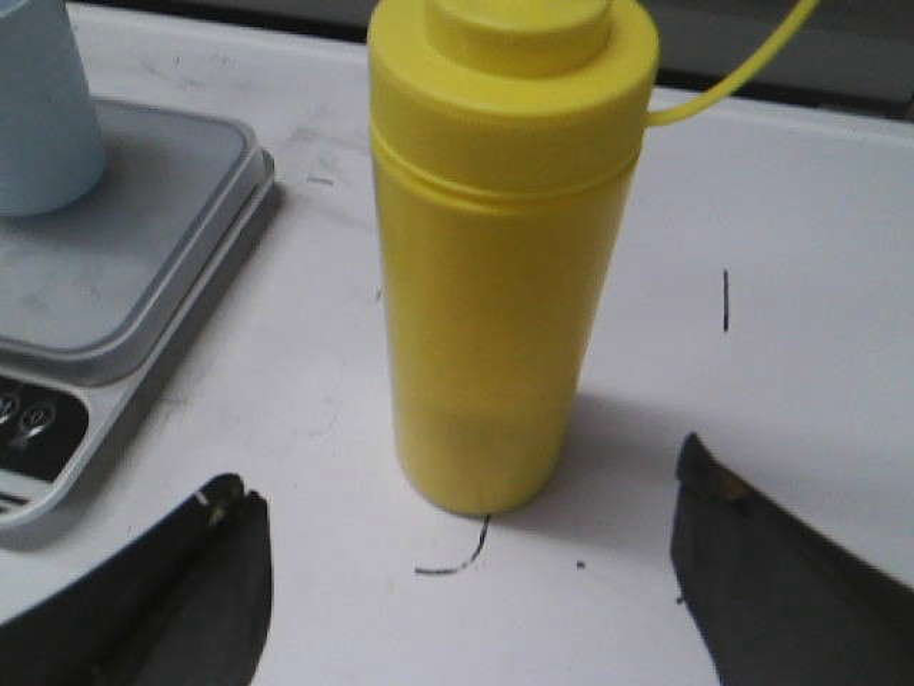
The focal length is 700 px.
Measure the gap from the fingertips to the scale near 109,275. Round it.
Looks like 22cm.
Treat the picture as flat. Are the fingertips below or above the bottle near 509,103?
In the picture, the fingertips are below the bottle near 509,103.
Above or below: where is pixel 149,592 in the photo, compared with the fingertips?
In the photo, pixel 149,592 is below the fingertips.
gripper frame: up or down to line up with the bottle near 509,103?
Shift up.
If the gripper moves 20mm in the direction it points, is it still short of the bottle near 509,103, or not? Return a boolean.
True
